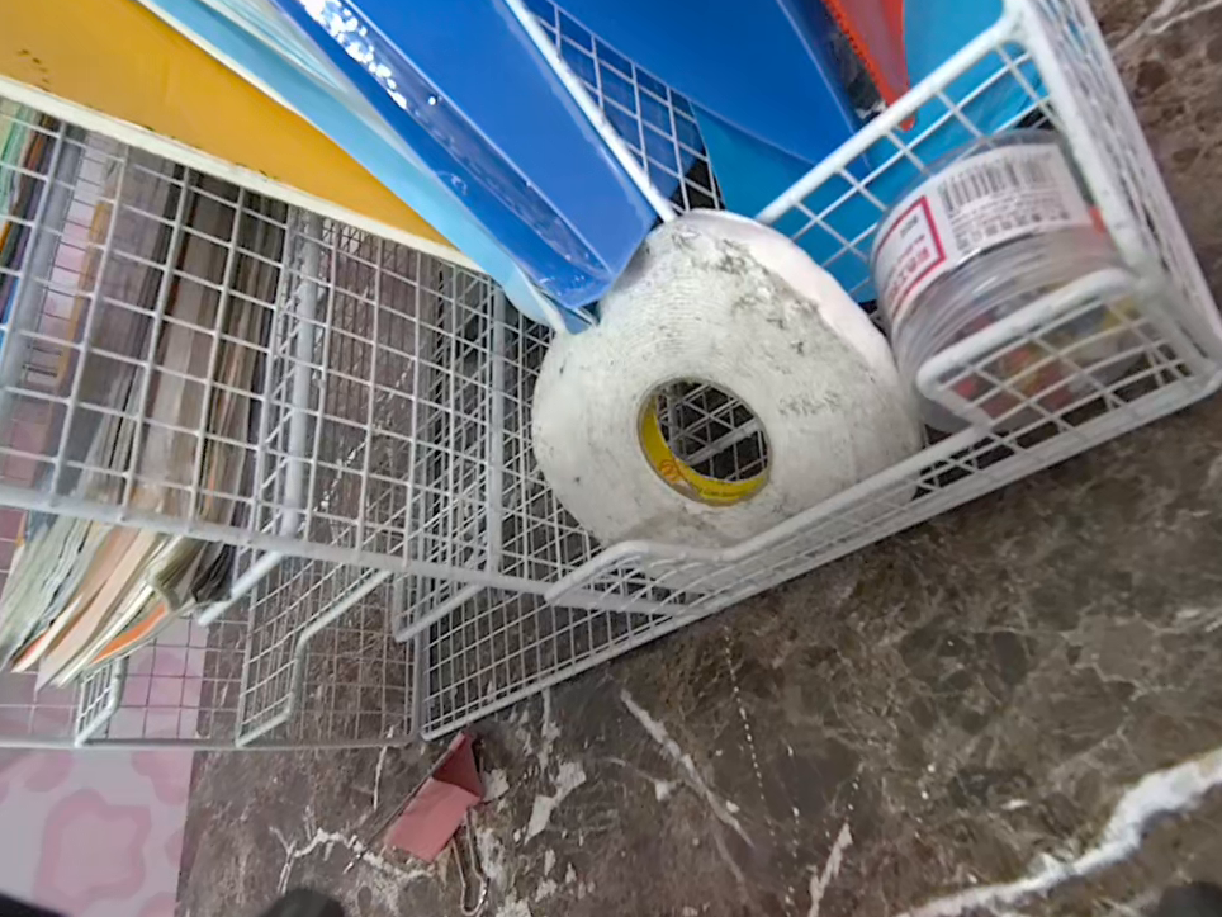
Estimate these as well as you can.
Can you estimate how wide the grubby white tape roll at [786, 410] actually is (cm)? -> I'd put it at 8.1 cm.
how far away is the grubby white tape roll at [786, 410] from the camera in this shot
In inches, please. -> I'd estimate 8.9 in.
